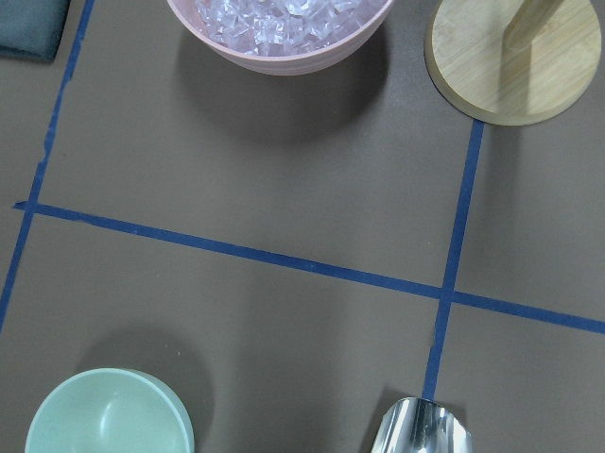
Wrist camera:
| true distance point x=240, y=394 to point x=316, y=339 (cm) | 8 |
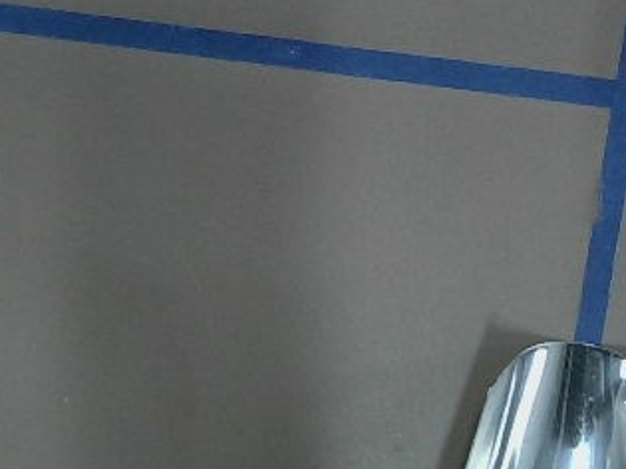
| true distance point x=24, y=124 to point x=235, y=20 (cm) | 8 |
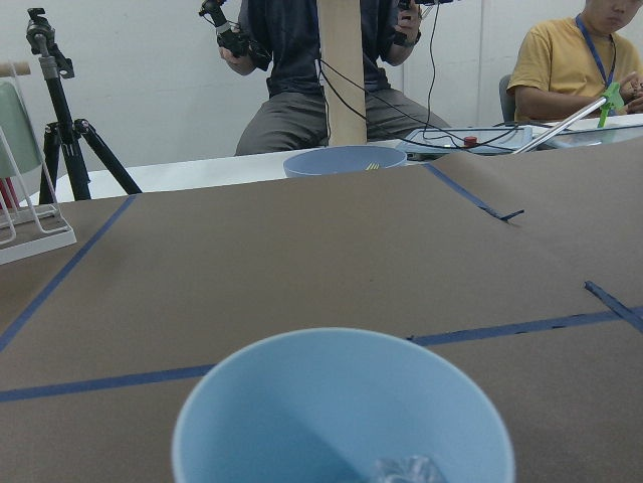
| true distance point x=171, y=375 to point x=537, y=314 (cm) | 23 |
